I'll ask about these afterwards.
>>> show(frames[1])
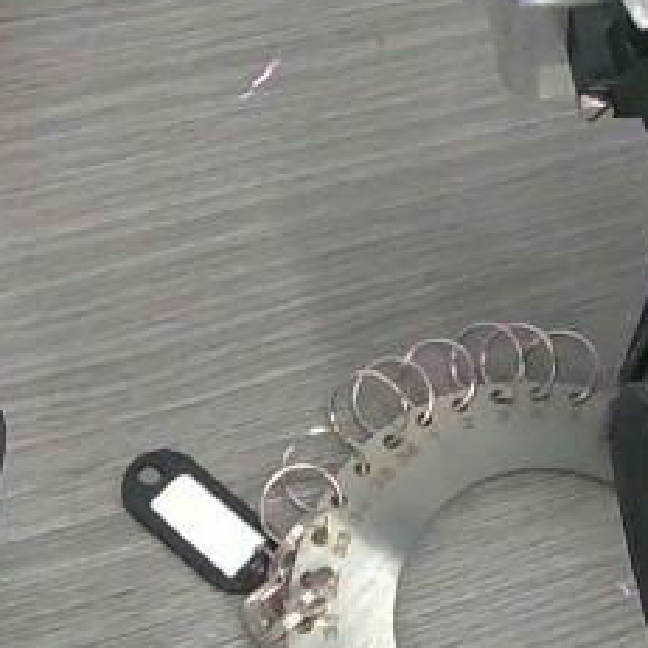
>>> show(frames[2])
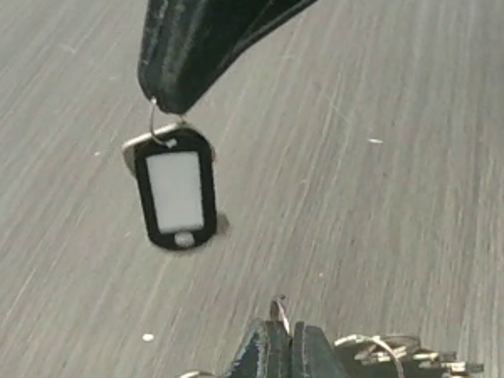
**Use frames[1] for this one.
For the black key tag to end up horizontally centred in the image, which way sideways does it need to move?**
Right

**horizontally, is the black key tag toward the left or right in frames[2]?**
Left

